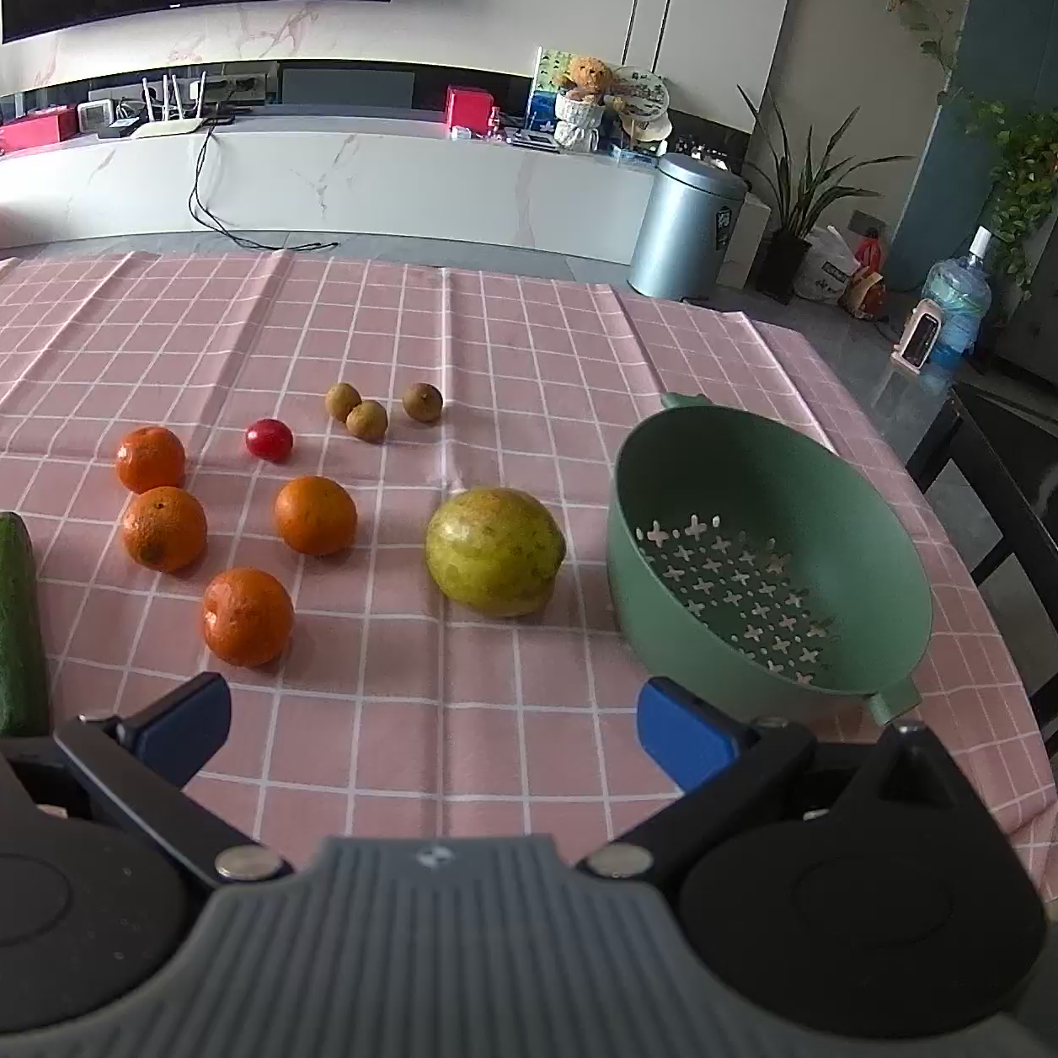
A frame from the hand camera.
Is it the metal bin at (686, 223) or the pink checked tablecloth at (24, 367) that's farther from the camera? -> The metal bin is further away.
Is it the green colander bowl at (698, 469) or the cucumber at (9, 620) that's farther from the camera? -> The green colander bowl is further away.
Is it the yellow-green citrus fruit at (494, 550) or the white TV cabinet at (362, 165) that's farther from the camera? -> The white TV cabinet is further away.
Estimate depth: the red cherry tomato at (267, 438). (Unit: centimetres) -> Maybe 38.4 centimetres.
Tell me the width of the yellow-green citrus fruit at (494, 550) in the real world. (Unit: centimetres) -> 6.8 centimetres
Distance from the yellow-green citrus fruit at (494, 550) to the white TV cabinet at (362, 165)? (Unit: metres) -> Roughly 1.606 metres in a straight line.
